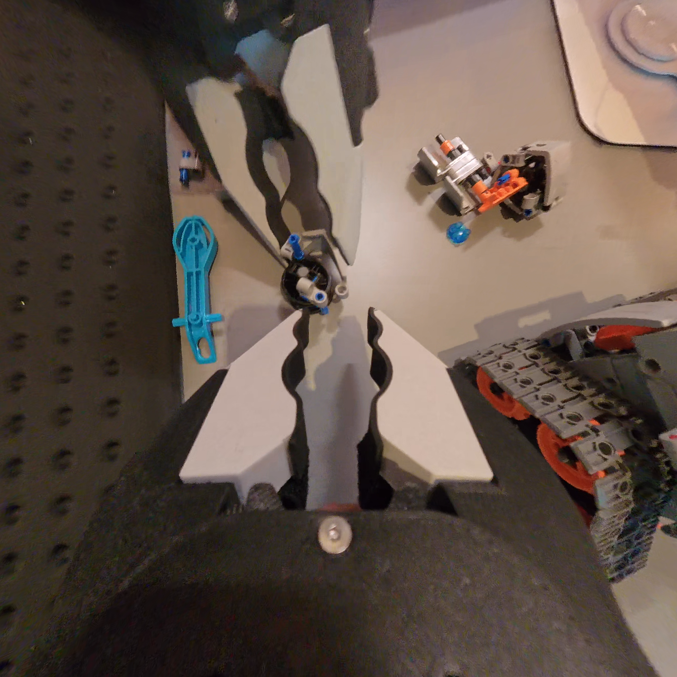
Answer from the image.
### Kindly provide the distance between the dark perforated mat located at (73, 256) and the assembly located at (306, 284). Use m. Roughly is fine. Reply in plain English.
The Euclidean distance from the dark perforated mat located at (73, 256) to the assembly located at (306, 284) measures 0.14m.

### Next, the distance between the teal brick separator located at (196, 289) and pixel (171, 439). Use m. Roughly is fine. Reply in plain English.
The straight-line distance between the teal brick separator located at (196, 289) and pixel (171, 439) is 0.13m.

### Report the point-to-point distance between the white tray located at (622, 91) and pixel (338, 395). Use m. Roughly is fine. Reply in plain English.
Pixel (338, 395) lies at a distance from the white tray located at (622, 91) of about 0.36m.

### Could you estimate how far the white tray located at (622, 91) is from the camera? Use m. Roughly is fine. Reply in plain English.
Along the camera's viewing axis, the white tray located at (622, 91) is 0.25m out.

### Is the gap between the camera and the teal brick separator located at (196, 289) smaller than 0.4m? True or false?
true

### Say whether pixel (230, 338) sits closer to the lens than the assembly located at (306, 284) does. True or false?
false

